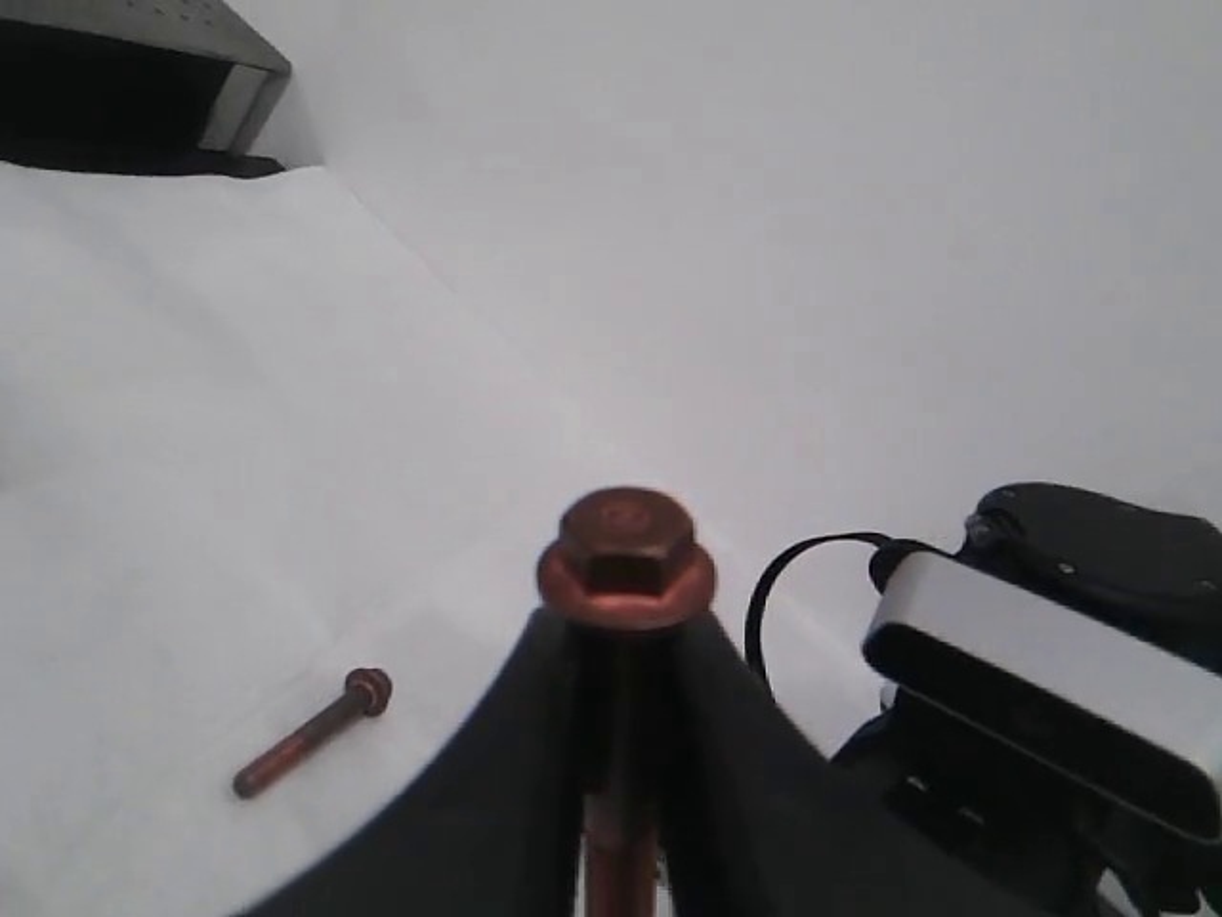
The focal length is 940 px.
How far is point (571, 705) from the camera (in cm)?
9.3
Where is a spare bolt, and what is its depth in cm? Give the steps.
Position in the image: (310, 734)
Opposite edges: (245, 799), (385, 675)
Size in the image = sqrt((385 - 245)^2 + (799 - 675)^2) = 187 px
Real size ≈ 7.2 cm
Depth = focal length * real size / size in the image = 940 * 7.2 / 187 = 36.2 cm
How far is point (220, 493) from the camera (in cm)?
41.4
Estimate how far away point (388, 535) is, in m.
0.466
